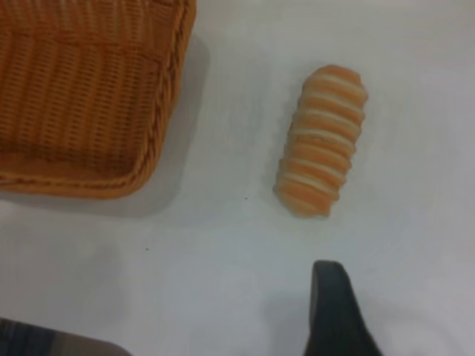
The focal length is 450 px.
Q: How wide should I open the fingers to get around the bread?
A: 6.1 cm
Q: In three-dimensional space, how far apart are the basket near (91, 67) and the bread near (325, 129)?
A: 24.0 cm
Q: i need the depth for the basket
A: 45.5 cm
